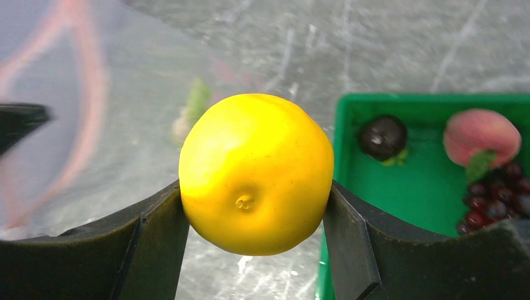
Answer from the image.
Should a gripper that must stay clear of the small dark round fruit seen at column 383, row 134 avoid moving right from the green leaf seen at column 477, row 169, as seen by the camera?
No
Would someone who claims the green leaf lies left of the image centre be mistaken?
Yes
